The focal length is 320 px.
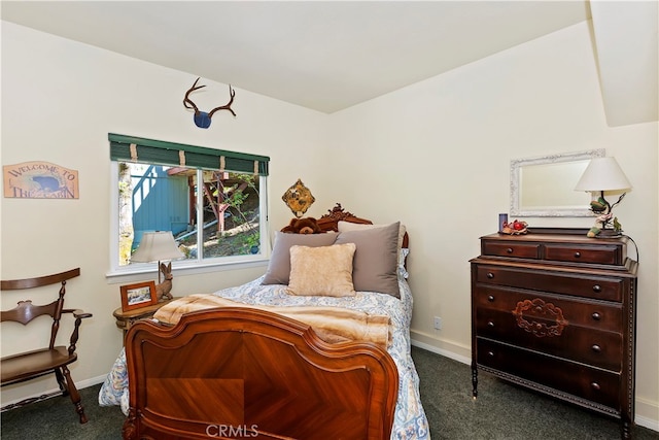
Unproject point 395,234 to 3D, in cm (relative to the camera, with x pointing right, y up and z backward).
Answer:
(55, -12, -267)

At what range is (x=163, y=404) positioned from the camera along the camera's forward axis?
1.60 metres

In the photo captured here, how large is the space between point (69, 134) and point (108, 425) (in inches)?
80.6

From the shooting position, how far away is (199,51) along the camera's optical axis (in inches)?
101

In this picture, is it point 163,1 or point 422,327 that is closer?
point 163,1

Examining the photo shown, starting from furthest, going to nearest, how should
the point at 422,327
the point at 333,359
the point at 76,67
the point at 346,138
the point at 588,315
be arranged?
the point at 346,138
the point at 422,327
the point at 76,67
the point at 588,315
the point at 333,359

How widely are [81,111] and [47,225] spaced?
887mm

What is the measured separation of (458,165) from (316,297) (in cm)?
173

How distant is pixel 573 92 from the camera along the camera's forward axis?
2275 mm

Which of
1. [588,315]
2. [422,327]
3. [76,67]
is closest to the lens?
[588,315]

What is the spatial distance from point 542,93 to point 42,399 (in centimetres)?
419

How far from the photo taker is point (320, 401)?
4.40ft

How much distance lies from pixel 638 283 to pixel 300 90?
320 centimetres

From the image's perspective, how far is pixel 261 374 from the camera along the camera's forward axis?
1.44 m

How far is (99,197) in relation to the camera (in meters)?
2.54

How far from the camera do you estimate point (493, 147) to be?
2.67m

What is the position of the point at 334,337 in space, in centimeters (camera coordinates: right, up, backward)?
(2, -53, -144)

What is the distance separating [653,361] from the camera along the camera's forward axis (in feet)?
6.60

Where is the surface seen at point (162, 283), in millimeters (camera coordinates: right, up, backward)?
(-1383, -528, -2645)

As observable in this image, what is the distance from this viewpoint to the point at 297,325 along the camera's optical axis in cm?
137

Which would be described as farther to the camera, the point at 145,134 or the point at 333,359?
the point at 145,134

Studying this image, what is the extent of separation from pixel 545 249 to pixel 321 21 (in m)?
2.09

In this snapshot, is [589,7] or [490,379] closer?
[589,7]
